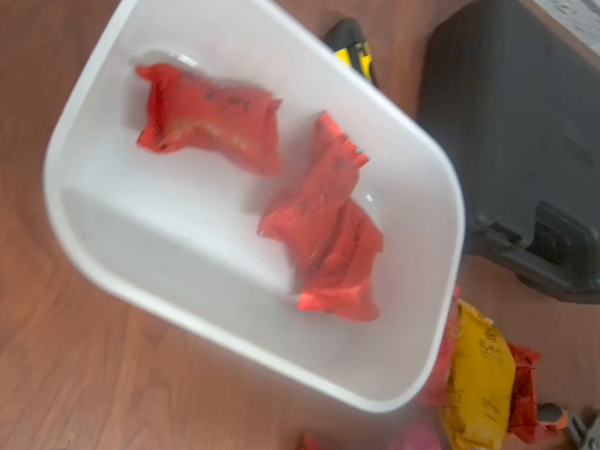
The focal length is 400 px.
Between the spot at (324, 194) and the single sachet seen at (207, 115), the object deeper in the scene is the spot at (324, 194).
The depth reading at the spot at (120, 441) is 0.213 meters.
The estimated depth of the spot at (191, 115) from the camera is 0.216 meters.
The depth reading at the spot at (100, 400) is 0.209 meters.
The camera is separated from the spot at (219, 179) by 0.266 meters.
